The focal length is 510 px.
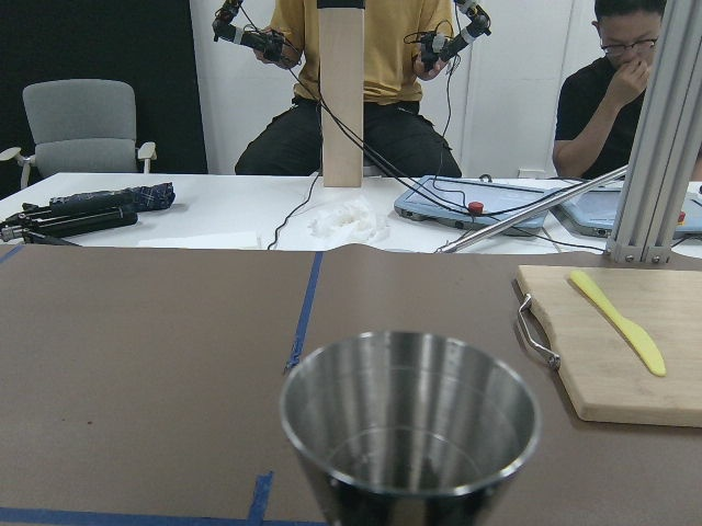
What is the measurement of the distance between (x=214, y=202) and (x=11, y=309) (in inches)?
25.25

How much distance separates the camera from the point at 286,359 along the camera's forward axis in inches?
18.09

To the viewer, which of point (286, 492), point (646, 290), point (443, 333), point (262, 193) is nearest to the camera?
point (286, 492)

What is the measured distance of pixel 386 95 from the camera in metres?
1.56

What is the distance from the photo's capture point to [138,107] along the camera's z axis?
7.373 ft

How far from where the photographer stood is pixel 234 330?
1.645 ft

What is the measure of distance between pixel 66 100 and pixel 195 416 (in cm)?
217.9

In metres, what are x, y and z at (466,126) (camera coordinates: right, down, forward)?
(0.552, -0.669, 2.447)

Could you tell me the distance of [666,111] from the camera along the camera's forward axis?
0.55 metres

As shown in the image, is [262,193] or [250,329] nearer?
[250,329]

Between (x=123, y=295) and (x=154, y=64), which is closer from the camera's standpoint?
(x=123, y=295)

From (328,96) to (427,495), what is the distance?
1099mm

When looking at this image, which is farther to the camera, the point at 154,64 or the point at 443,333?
the point at 154,64

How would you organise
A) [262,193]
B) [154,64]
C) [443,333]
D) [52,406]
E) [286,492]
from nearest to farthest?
[286,492] → [52,406] → [443,333] → [262,193] → [154,64]

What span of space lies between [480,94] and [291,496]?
2.35 m

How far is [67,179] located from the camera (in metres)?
1.30

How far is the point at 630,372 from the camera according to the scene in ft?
1.36

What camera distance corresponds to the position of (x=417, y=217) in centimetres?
103.8

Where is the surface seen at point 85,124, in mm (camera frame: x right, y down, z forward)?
(-1136, -604, 2169)

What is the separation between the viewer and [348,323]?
0.51m

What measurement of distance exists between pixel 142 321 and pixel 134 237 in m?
0.51

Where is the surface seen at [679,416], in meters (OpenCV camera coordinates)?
(0.243, 0.112, 0.377)

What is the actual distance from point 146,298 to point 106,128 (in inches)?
76.59
